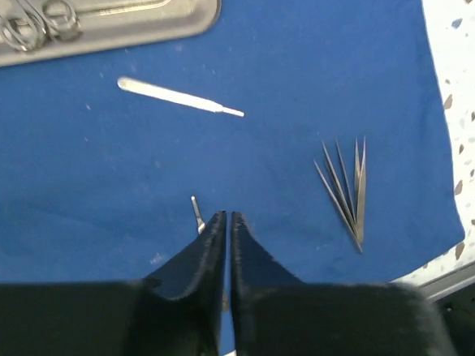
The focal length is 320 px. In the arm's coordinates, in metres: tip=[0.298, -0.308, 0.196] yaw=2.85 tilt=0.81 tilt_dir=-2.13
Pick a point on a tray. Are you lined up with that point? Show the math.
Tray: at (127, 5)
Where the gripper would land, going straight down: (189, 177)
Offset right in the picture: about -0.057 m
Offset up in the picture: about 0.161 m
Picture right, in the arm's axes = (cos(yaw), sin(yaw)) = (cos(2.85), sin(2.85)) = (-0.958, 0.287)
Picture up, in the arm's axes = (-sin(yaw), cos(yaw)) = (-0.287, -0.958)
Move = offset right * picture right + offset up * picture up = -0.057 * (-0.958, 0.287) + 0.161 * (-0.287, -0.958) = (0.008, -0.171) m
Goal = tip + move = (0.298, -0.308) + (0.008, -0.171) = (0.306, -0.479) m
Length of the move = sqrt(0.008^2 + (-0.171)^2) = 0.171 m
Lined up (within 0.02 m)? 0.171 >= 0.02, so no
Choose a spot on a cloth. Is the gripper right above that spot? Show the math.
Cloth: at (94, 167)
Where the gripper would land, going straight down: (189, 177)
Offset right in the picture: about -0.087 m
Offset up in the picture: about 0.011 m
Picture right, in the arm's axes = (cos(yaw), sin(yaw)) = (cos(2.85), sin(2.85)) = (-0.958, 0.287)
Picture up, in the arm's axes = (-sin(yaw), cos(yaw)) = (-0.287, -0.958)
Move = offset right * picture right + offset up * picture up = -0.087 * (-0.958, 0.287) + 0.011 * (-0.287, -0.958) = (0.080, -0.036) m
Goal = tip + move = (0.298, -0.308) + (0.080, -0.036) = (0.378, -0.344) m
Length of the move = sqrt(0.080^2 + (-0.036)^2) = 0.088 m
Lined up (within 0.02 m)? 0.088 >= 0.02, so no
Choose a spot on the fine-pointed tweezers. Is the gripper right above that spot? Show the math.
Fine-pointed tweezers: at (343, 197)
Where the gripper would land, going straight down: (189, 177)
Offset right in the picture: about 0.181 m
Offset up in the picture: about -0.028 m
Picture right, in the arm's axes = (cos(yaw), sin(yaw)) = (cos(2.85), sin(2.85)) = (-0.958, 0.287)
Picture up, in the arm's axes = (-sin(yaw), cos(yaw)) = (-0.287, -0.958)
Move = offset right * picture right + offset up * picture up = 0.181 * (-0.958, 0.287) + (-0.028) * (-0.287, -0.958) = (-0.165, 0.079) m
Goal = tip + move = (0.298, -0.308) + (-0.165, 0.079) = (0.133, -0.229) m
Length of the move = sqrt((-0.165)^2 + 0.079^2) = 0.183 m
Lined up (within 0.02 m)? 0.183 >= 0.02, so no
